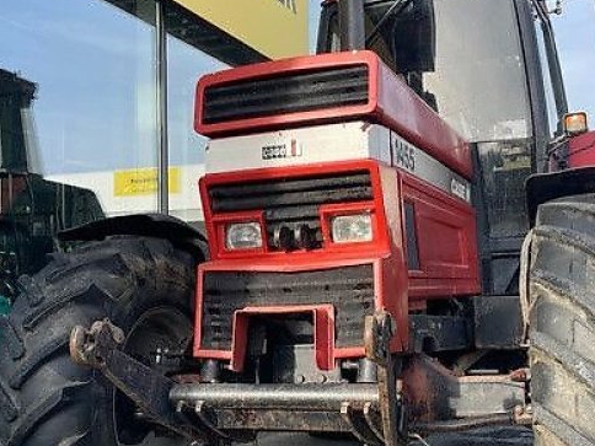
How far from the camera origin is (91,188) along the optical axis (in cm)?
673

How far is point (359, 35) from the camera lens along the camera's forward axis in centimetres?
394

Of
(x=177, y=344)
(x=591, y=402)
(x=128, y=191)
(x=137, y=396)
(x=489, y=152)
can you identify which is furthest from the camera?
(x=128, y=191)

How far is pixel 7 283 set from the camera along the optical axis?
5.95 meters

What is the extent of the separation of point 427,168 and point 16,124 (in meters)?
3.32

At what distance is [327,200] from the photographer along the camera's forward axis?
3.50 m

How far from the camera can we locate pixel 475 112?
4772 mm

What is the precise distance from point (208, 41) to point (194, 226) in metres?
4.37

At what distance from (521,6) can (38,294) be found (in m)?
3.02

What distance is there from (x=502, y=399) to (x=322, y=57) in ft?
5.00

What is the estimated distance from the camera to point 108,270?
11.4 feet

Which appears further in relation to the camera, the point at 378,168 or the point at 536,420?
the point at 378,168

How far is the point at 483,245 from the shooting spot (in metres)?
4.78

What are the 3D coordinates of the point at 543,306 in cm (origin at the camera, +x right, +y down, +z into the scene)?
(81, 27, 283)

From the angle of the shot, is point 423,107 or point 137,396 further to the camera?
point 423,107

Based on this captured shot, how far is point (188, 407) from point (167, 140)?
172 inches

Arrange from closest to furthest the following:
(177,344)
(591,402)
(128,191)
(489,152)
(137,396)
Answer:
(591,402)
(137,396)
(177,344)
(489,152)
(128,191)

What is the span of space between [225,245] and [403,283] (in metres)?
0.81

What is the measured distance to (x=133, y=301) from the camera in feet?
11.5

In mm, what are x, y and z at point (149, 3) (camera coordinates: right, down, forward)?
(-1213, -1801, 7218)

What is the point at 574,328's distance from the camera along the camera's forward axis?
2714 mm

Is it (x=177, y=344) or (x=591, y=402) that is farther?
(x=177, y=344)

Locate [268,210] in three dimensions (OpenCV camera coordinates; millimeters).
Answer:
(-120, -51, 3643)
